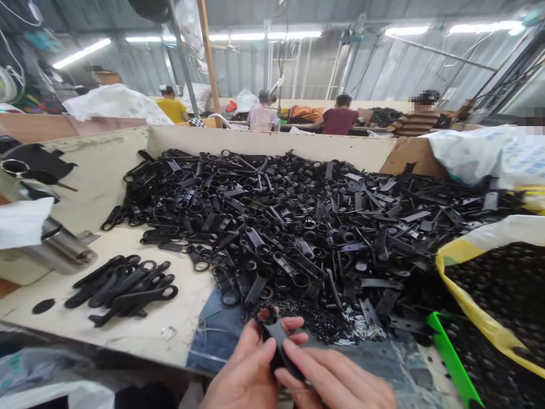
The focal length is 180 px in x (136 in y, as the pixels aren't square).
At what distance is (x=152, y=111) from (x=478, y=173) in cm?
108.3

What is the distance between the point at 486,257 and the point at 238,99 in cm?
314.3

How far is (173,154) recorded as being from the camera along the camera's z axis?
1.843 ft

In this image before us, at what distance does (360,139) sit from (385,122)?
266.1cm

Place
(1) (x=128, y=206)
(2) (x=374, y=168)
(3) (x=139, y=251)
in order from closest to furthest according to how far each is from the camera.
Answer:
(3) (x=139, y=251) < (1) (x=128, y=206) < (2) (x=374, y=168)

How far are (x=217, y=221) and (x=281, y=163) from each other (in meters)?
0.30

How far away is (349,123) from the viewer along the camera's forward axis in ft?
6.94

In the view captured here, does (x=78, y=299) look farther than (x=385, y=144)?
No

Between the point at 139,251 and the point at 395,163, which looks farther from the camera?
the point at 395,163

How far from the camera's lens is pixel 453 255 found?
34.2 cm

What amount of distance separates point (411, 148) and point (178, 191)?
0.68 m

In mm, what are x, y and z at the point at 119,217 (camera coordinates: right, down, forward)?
(-440, 50, 486)

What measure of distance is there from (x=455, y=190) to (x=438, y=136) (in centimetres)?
19.7

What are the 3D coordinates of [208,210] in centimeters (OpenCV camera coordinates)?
(-17.1, 2.0, 46.5)

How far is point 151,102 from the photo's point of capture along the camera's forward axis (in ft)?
2.14

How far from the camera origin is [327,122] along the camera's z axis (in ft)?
6.97

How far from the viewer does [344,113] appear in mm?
2012

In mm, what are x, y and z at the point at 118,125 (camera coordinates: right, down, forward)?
(-515, -350, 565)

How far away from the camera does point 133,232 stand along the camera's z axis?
47.9cm

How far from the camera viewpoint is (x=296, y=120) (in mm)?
2463

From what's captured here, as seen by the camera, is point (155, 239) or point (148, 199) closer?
point (155, 239)

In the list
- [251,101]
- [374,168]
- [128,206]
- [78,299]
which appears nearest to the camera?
[78,299]

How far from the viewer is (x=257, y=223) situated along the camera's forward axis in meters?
0.43
